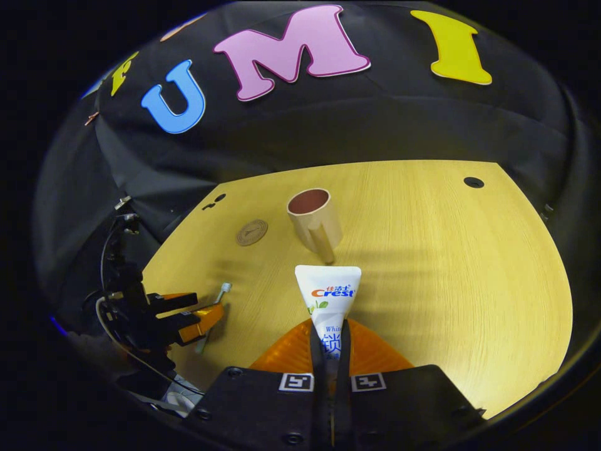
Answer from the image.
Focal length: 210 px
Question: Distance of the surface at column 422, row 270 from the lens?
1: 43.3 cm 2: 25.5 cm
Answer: 2: 25.5 cm

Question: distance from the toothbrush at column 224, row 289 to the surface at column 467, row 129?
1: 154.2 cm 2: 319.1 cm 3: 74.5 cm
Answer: 3: 74.5 cm

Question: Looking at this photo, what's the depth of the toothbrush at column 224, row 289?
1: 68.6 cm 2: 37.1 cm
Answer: 2: 37.1 cm

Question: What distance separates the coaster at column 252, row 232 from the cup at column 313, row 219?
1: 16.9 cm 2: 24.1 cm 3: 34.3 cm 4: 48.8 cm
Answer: 2: 24.1 cm

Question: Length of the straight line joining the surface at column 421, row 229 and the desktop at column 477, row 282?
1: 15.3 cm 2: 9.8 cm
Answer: 1: 15.3 cm

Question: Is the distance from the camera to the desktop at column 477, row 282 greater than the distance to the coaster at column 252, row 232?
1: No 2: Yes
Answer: 1: No

